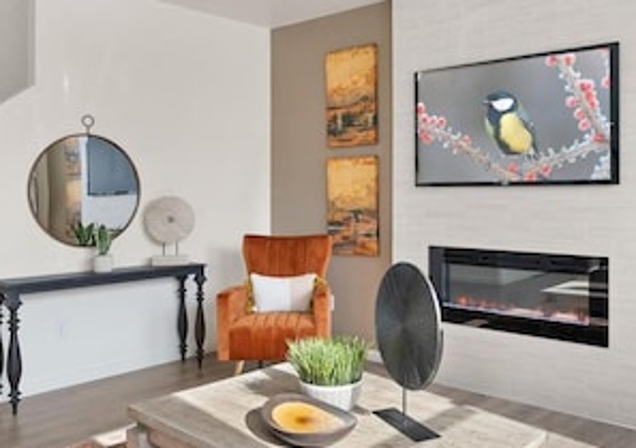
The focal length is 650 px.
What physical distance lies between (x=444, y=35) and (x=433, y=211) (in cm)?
109

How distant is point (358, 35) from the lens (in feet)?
15.1

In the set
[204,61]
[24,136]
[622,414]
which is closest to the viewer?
[622,414]

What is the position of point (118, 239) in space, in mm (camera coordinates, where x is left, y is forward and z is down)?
(1308, 4448, 95)

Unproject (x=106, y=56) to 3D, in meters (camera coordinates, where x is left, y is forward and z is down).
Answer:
(1.37, 4.33, -1.09)

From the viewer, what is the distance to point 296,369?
2353mm

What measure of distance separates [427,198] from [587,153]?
3.54 ft

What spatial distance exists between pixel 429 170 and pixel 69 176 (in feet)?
7.42

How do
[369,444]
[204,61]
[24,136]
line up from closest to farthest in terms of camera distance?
[369,444], [24,136], [204,61]

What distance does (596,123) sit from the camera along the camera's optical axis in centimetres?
329

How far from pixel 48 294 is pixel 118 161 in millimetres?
949

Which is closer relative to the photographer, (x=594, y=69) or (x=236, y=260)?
(x=594, y=69)

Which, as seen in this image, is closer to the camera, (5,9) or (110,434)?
(110,434)

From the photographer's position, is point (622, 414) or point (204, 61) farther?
point (204, 61)

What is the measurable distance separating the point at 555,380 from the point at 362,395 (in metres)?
1.61

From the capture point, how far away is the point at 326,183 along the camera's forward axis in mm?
4878

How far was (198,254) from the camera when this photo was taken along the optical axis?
4866 mm

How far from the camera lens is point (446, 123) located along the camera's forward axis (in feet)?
12.9

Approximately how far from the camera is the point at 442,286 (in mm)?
4039

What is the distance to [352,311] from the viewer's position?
4723mm

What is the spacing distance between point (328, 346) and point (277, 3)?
119 inches

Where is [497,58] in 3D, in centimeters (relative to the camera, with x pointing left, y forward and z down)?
(-105, 367, -96)

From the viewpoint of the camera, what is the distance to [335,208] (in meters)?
4.79
